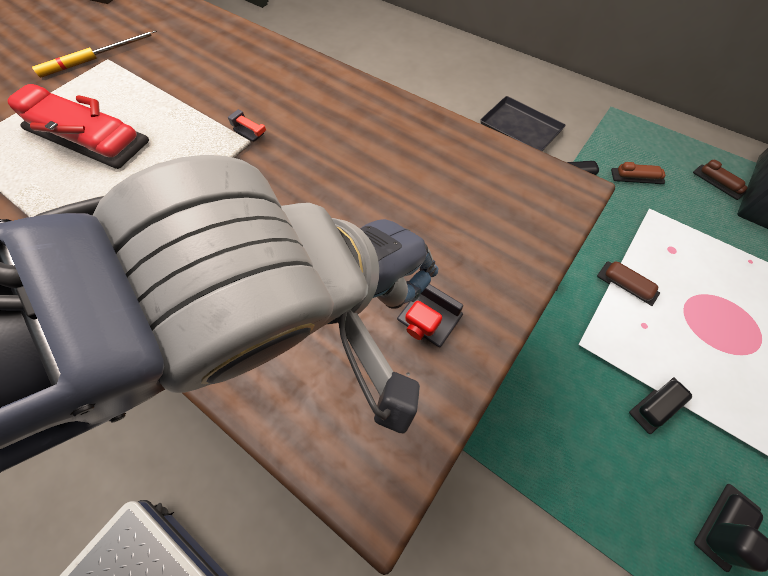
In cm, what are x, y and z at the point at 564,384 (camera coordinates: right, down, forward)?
(61.2, 32.7, 127.6)

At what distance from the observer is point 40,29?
3.454 feet

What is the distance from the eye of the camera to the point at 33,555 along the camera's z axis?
1.091 m

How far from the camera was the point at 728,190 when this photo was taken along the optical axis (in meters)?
1.624

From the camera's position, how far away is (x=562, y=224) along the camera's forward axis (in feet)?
2.343

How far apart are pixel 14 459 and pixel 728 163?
2.410 metres

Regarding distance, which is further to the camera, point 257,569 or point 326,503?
point 257,569

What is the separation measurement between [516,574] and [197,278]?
129.9cm

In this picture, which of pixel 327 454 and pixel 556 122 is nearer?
pixel 327 454

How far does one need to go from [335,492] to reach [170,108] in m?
0.890

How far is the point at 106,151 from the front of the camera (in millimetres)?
758

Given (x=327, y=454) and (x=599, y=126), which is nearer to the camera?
(x=327, y=454)

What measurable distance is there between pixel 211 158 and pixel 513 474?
1.277 meters

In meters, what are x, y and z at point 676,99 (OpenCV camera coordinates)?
(1.452, -0.936, 1.868)

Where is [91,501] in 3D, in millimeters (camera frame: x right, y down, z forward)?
(-894, 653, 1151)

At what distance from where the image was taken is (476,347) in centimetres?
60.6

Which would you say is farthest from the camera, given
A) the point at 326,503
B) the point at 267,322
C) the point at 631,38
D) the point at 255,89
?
the point at 631,38

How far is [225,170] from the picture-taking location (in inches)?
5.42

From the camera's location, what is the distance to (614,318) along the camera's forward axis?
1363 mm

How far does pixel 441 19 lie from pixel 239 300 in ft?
8.983

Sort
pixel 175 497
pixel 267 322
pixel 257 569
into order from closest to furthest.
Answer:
pixel 267 322
pixel 257 569
pixel 175 497

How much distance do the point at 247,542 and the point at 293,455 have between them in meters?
0.796

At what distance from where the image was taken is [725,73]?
1.687 meters
